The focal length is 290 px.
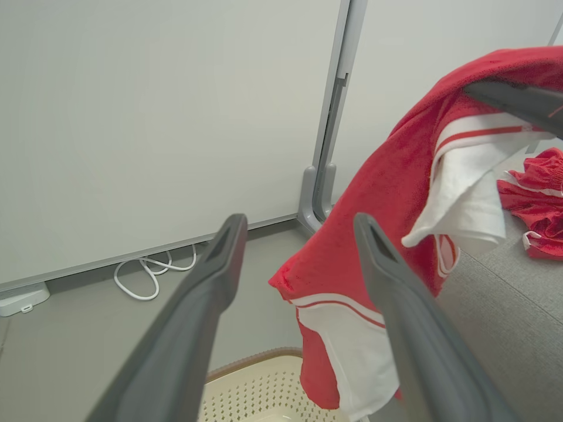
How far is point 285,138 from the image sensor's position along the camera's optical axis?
2.461 ft

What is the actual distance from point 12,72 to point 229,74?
34.8 cm

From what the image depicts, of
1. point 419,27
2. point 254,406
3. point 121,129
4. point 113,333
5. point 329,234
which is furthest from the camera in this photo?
point 419,27

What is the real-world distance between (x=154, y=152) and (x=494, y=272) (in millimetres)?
643

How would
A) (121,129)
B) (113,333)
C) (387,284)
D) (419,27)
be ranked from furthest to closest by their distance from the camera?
(419,27) → (113,333) → (121,129) → (387,284)

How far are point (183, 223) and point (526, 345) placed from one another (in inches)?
27.60

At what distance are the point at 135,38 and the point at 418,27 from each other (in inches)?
27.95

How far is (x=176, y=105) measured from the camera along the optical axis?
0.58m

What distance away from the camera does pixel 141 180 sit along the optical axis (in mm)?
634

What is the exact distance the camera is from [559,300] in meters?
0.32

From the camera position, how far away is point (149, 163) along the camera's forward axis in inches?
24.52

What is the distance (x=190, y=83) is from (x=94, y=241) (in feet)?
1.31

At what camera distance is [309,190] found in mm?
892

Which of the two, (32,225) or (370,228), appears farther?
(32,225)

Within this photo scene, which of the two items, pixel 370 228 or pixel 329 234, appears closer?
pixel 370 228

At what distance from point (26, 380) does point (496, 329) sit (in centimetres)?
77.2

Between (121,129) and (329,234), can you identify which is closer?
(329,234)

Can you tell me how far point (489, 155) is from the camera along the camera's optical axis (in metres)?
0.14

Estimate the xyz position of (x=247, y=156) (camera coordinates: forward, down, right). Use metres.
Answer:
(0.725, -0.137, -0.083)

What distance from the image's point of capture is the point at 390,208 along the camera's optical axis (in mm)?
193

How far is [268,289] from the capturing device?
29.68 inches

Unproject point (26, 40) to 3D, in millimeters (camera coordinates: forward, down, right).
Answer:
(434, -254, -381)

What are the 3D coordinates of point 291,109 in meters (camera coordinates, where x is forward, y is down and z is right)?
(0.714, -0.256, 0.027)
